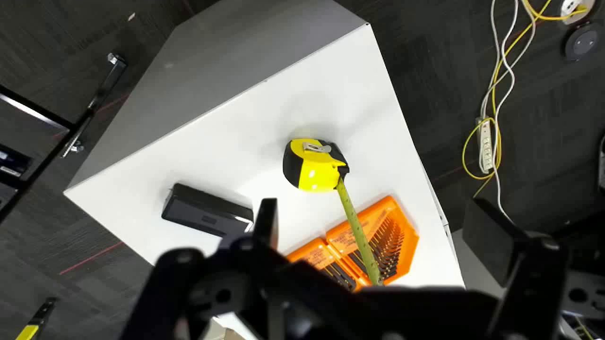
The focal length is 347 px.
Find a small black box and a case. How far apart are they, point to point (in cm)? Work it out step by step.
Small black box: at (208, 210), depth ~ 48.7 cm
Case: at (397, 236), depth ~ 59.8 cm
Difference in the image plane ~ 30.0 cm
Depth difference = 59.8 - 48.7 = 11.1 cm
Straight-line distance = sqrt(difference in the image plane**2 + depth difference**2) = sqrt(30.0**2 + 11.1**2) = 32.0 cm
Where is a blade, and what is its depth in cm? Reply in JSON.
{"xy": [357, 227], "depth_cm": 35.5}
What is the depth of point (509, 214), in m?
2.183
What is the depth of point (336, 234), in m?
0.577
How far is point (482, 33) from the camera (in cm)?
152.0
